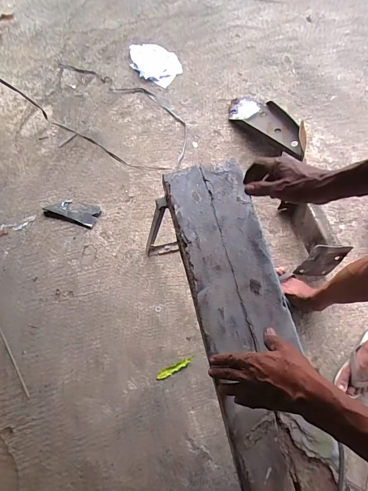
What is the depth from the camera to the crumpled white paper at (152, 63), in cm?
131.0
